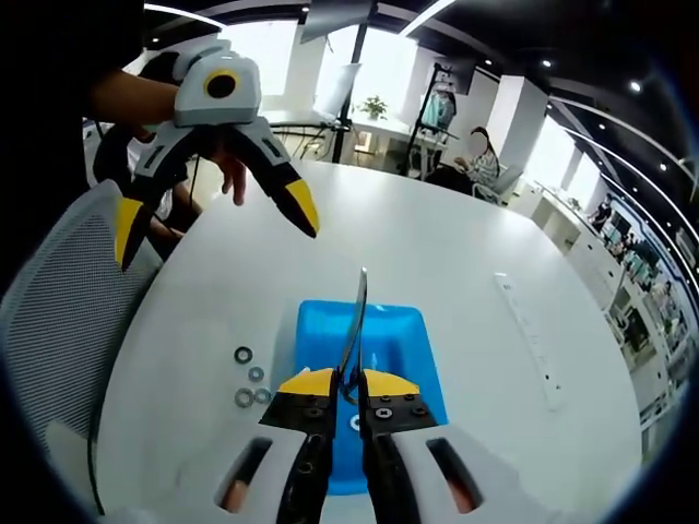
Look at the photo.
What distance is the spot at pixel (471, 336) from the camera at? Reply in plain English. Close to 27.8 cm.
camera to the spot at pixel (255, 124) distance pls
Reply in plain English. About 16.9 cm from the camera.
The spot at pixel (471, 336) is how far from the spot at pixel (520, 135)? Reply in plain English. My estimate is 430.9 cm.
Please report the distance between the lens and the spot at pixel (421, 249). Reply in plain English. Estimated at 40.8 cm.
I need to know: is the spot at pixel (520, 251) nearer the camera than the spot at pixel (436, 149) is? yes
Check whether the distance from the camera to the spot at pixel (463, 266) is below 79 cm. yes
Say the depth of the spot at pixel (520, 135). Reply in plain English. Roughly 266.2 cm from the viewpoint.
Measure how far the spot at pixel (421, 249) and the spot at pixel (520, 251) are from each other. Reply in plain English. The distance is about 36.8 cm.
